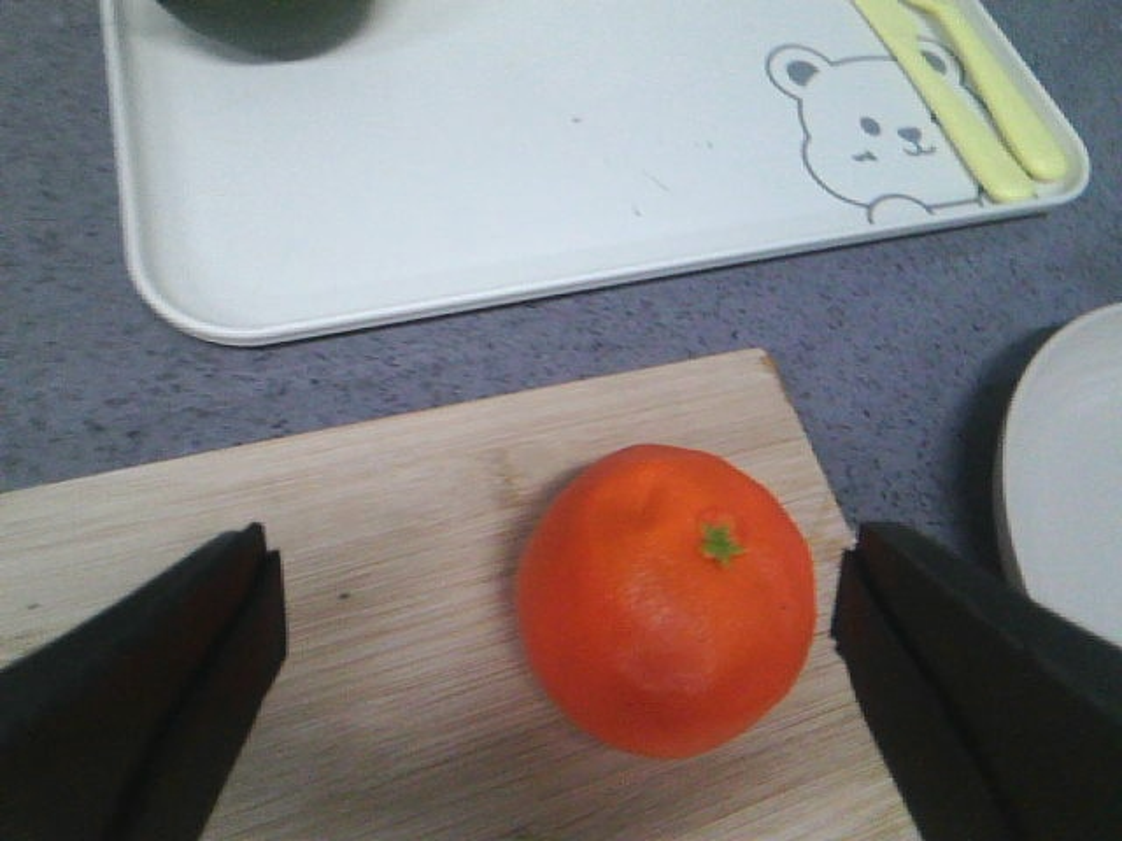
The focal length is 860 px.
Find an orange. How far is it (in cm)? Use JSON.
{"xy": [663, 591], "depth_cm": 18.3}
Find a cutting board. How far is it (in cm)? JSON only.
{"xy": [407, 726], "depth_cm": 20.9}
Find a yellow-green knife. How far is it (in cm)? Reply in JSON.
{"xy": [984, 153], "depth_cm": 36.8}
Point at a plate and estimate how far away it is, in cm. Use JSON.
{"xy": [1061, 438], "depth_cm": 30.9}
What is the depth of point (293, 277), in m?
0.275
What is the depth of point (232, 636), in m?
0.093
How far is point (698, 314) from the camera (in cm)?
30.5
